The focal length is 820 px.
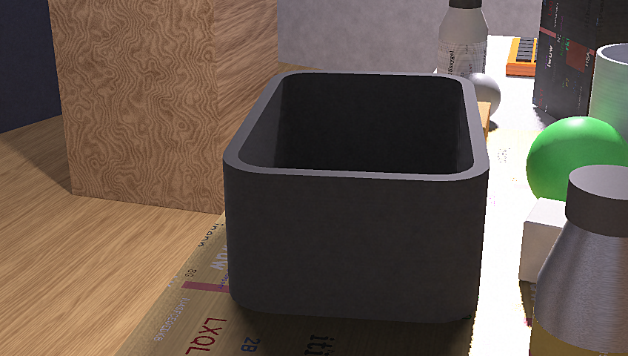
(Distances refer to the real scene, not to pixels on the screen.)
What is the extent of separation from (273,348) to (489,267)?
0.486ft

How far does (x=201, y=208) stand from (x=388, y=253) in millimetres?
2424

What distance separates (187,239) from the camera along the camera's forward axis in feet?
8.572

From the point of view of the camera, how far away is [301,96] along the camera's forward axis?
0.584m

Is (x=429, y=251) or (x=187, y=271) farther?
(x=187, y=271)

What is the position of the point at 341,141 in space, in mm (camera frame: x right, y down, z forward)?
(20, -27, 595)

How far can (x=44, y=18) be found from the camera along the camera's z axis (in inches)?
143.00

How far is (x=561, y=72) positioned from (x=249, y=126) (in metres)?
0.358

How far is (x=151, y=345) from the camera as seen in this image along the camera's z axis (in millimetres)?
405

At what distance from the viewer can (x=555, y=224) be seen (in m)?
0.445

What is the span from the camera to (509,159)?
0.639 m

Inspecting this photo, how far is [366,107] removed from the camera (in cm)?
58.3

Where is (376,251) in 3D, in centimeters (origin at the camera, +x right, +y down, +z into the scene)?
(3.2, 3.7, 41.1)

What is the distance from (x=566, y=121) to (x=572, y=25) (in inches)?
7.89

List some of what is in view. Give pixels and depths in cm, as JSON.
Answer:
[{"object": "bin", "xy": [358, 216], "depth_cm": 40.4}]

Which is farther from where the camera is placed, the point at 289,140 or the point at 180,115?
the point at 180,115

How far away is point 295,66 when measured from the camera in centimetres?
463.4
